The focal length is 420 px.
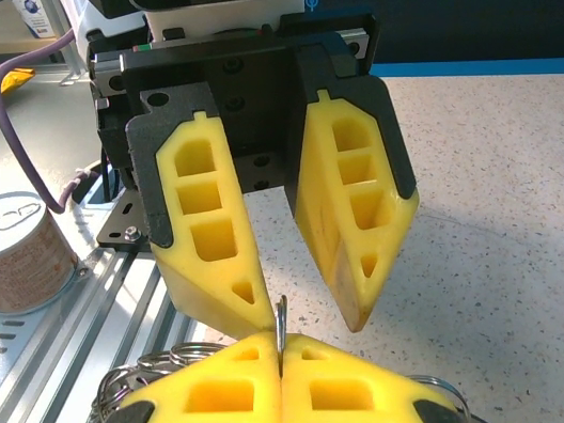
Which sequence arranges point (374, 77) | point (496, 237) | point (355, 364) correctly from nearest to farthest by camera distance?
point (355, 364) < point (374, 77) < point (496, 237)

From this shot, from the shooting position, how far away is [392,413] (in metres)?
0.06

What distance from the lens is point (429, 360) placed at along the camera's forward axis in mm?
270

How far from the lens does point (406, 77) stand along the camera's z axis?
579 millimetres

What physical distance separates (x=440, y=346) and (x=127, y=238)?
26.1 centimetres

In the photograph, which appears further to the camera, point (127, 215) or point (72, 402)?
point (127, 215)

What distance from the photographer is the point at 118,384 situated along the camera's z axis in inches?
10.61

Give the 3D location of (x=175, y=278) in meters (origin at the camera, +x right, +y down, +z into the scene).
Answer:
(-0.027, 0.017, 0.105)

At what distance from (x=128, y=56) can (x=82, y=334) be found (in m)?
0.24

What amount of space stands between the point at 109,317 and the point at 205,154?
0.24 m

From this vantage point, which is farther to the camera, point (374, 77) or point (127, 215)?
point (127, 215)

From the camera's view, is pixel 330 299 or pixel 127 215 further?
pixel 127 215

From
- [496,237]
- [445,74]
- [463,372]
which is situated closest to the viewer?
[463,372]

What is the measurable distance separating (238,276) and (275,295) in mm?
217

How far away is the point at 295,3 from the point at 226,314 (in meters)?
0.11

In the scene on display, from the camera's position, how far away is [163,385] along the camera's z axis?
69 mm

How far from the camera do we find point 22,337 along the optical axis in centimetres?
30.3

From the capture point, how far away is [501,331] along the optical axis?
0.28 metres

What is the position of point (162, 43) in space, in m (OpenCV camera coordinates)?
(-0.040, -0.057, 0.138)

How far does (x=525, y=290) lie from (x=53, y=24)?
707 millimetres

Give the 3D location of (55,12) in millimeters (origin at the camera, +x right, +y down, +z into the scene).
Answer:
(-343, -301, 613)

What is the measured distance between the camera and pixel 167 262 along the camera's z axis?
103 millimetres

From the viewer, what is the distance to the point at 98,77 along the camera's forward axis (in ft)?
0.43
